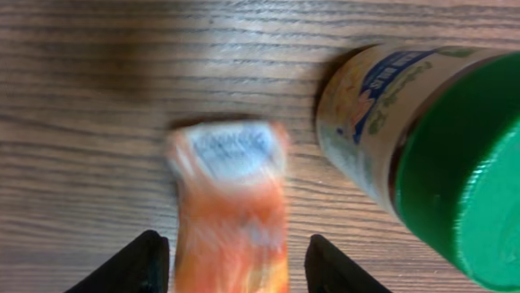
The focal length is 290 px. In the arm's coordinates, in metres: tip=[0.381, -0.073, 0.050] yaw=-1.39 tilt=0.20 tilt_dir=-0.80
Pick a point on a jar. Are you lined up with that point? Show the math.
Jar: at (419, 108)
Spot straight below the gripper: (220, 199)
Error right in the image ≈ 0.052 m
Error up in the image ≈ 0.047 m
Image right, in the arm's axes = (cos(yaw), sin(yaw)) = (cos(-1.39), sin(-1.39)) = (0.180, -0.984)
Image up, in the arm's axes = (-sin(yaw), cos(yaw)) = (0.984, 0.180)
Move = error right · image right + error up · image up = 0.052 · (0.180, -0.984) + 0.047 · (0.984, 0.180) = (0.056, -0.043) m
Target = tip + move = (0.381, -0.073) + (0.056, -0.043) = (0.437, -0.116) m
Distance to move = √(0.056² + (-0.043)²) = 0.071 m
Lined up (within 0.02 m)? 0.071 ≥ 0.02, so no
